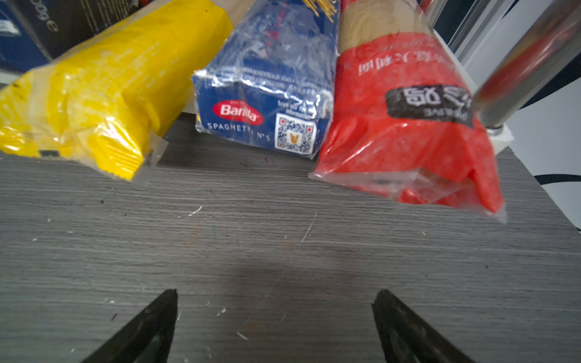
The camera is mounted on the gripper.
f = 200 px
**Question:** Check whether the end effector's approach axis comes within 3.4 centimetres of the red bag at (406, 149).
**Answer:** No

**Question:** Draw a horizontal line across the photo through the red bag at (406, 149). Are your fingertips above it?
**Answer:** No

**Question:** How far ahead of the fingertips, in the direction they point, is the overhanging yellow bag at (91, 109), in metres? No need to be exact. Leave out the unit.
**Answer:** 0.03

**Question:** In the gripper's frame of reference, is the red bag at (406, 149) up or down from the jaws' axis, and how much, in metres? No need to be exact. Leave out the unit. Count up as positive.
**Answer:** 0.06

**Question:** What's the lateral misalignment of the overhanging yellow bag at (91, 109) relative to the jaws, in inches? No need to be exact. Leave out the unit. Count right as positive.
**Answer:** -3

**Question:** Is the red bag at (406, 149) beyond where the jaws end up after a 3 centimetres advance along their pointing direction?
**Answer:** No

